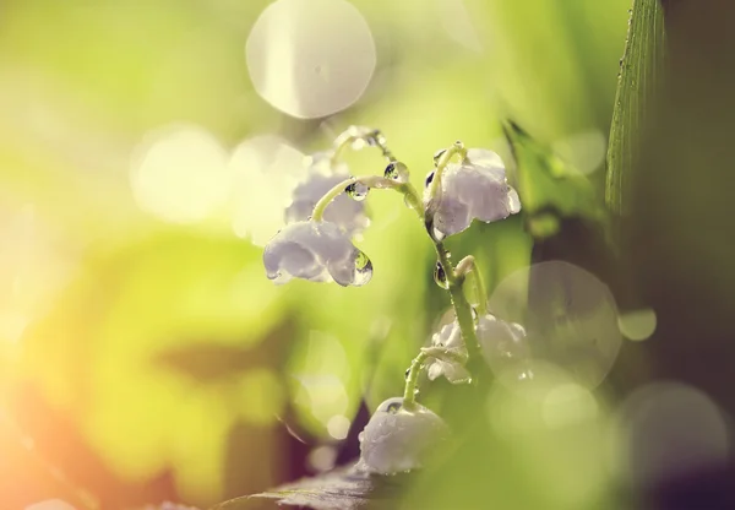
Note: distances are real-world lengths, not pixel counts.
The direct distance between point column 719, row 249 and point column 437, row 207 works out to 1 inch.
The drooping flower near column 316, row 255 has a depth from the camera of 3 inches.
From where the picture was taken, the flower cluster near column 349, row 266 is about 3 inches away.
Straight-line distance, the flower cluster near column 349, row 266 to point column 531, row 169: 1 inch.
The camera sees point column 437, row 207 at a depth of 3 inches.
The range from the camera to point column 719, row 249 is 3 inches.
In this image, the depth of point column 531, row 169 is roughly 4 inches.
